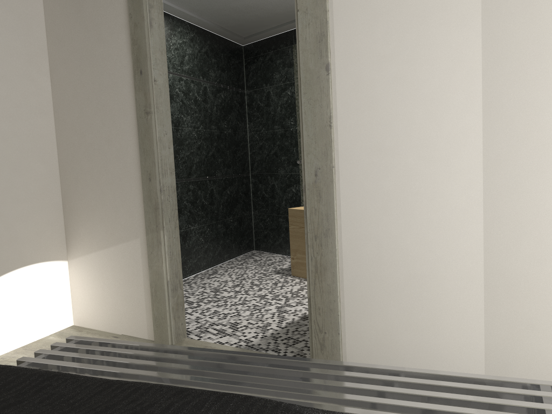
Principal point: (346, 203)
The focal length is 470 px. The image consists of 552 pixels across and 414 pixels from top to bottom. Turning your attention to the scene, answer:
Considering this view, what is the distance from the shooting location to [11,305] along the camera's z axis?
3.26 m

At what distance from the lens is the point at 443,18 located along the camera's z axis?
7.55 ft

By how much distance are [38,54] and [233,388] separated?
3242mm

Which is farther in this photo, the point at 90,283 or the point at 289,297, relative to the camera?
the point at 289,297

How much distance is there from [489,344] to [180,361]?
1.51 meters

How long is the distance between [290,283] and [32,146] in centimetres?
249

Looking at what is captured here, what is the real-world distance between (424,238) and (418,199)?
0.20m

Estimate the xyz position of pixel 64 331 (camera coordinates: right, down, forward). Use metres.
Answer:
(-2.16, 0.98, 3.60)

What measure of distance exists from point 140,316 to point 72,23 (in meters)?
2.16

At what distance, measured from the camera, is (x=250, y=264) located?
18.6 ft

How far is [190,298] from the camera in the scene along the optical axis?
4347 millimetres

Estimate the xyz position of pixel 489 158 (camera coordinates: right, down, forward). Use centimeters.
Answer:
(70, -22, 230)

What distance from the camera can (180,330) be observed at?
3.30 m

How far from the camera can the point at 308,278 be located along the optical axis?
2687 mm

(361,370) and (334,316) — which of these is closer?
(361,370)

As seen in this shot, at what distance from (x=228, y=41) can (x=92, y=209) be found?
3.31 m

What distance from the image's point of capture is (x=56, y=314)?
359 cm

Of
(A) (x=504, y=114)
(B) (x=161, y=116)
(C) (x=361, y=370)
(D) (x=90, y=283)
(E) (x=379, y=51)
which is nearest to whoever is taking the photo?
(C) (x=361, y=370)

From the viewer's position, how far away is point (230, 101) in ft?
19.8

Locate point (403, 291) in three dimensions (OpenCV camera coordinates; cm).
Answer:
(30, 47, 250)

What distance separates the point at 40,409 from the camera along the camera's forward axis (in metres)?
0.90

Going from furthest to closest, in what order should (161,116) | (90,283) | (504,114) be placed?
(90,283) → (161,116) → (504,114)
